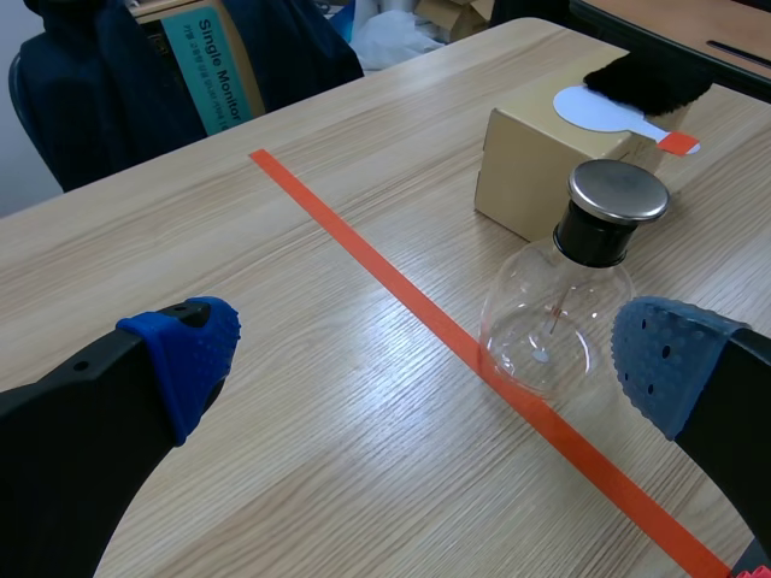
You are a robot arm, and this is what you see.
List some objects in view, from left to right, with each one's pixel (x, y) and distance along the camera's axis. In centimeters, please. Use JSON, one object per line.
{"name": "black chair", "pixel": [18, 96], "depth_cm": 51.7}
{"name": "dark blue jacket", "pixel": [100, 100], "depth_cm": 51.2}
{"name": "monitor cardboard box", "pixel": [199, 41], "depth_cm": 54.1}
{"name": "white plastic bag", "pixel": [388, 39], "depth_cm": 204.7}
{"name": "beige cardboard box", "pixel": [530, 153], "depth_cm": 36.7}
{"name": "black fluffy brush", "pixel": [655, 87], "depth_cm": 36.2}
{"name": "orange tape strip", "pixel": [677, 143], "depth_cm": 32.9}
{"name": "orange tape strip", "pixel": [695, 559], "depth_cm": 26.2}

